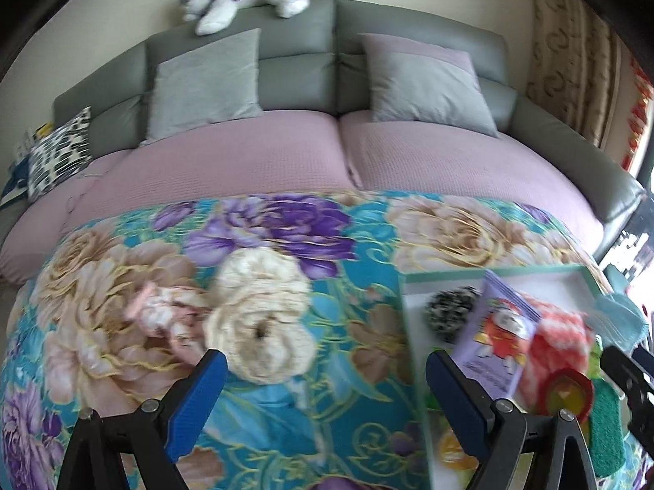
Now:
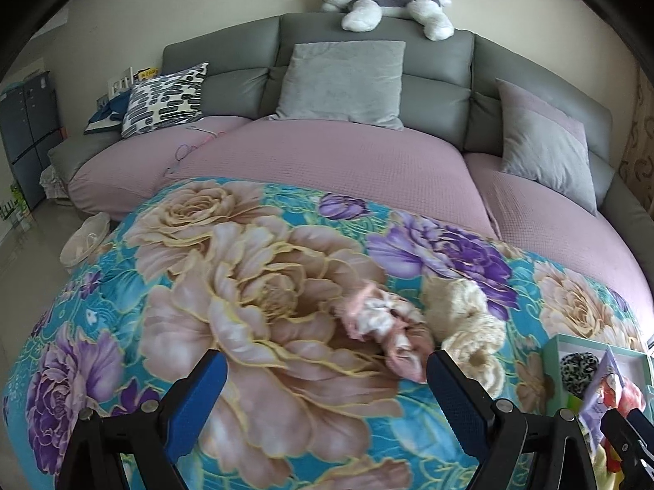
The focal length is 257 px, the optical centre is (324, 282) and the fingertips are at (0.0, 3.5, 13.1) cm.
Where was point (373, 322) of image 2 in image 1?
[154, 318]
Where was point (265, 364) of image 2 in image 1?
[107, 373]
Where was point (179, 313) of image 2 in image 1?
[61, 349]
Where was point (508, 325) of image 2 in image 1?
[334, 281]
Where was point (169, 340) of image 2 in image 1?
[58, 372]
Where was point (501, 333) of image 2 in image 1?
[291, 295]
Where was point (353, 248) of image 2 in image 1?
[172, 252]
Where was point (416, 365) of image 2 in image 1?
[196, 350]
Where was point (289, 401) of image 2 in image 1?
[123, 401]
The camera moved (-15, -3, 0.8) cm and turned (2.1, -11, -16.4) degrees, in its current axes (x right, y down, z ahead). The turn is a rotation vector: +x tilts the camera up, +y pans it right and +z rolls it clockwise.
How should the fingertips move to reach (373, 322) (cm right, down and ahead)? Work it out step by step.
Same point in image 1: (154, 318)
Lens distortion: too large to triangulate
Estimated depth ≈ 19.7 cm
Right of the camera = (x - centre x) × depth / focal length = (373 - 324) × 19.7 / 257 = 3.8 cm
Down from the camera = (y - centre y) × depth / focal length = (322 - 282) × 19.7 / 257 = 3.1 cm
From the fingertips = (right, down, depth) - fingertips = (3.8, 3.1, 19.7) - (0.0, 3.5, 13.1) = (3.8, -0.4, 6.6) cm
Between the fingers? no
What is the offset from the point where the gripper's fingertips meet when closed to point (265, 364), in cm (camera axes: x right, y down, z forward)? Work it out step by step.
Same point in image 1: (107, 373)
Lens distortion: too large to triangulate
Estimated depth ≈ 20.7 cm
Right of the camera ≈ -5.0 cm
Down from the camera ≈ 7.0 cm
From the fingertips = (right, down, depth) - fingertips = (-5.0, 7.0, 20.7) - (0.0, 3.5, 13.1) = (-5.0, 3.5, 7.6) cm
Between the fingers? no
